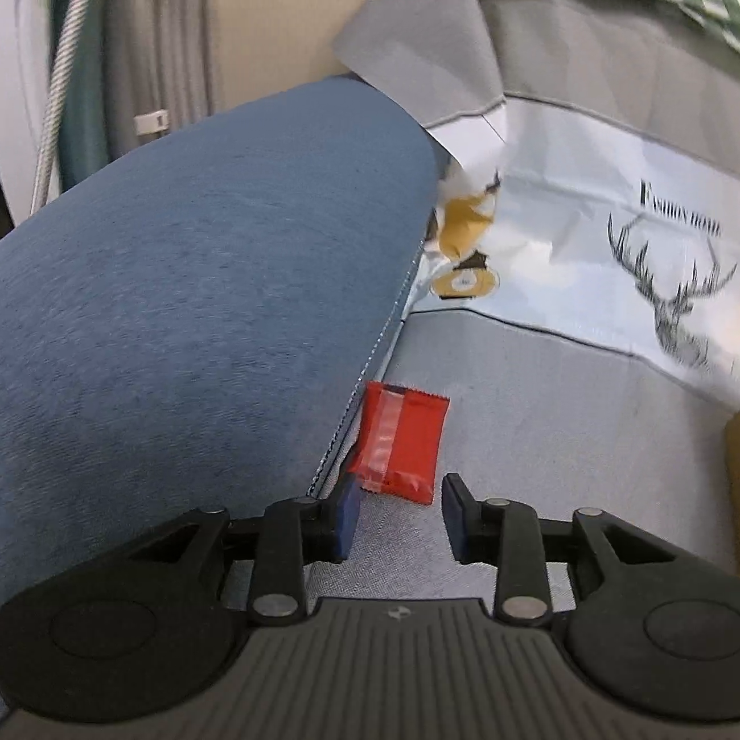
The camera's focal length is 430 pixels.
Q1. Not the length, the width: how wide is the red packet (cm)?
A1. 5.0 centimeters

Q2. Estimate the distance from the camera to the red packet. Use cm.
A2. Approximately 25.9 centimeters.

